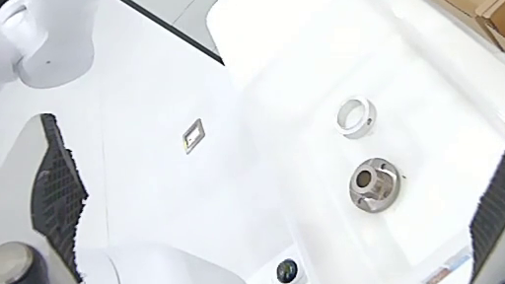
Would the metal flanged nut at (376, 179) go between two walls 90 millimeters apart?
Yes.
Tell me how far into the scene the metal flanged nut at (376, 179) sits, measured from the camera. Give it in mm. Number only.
463
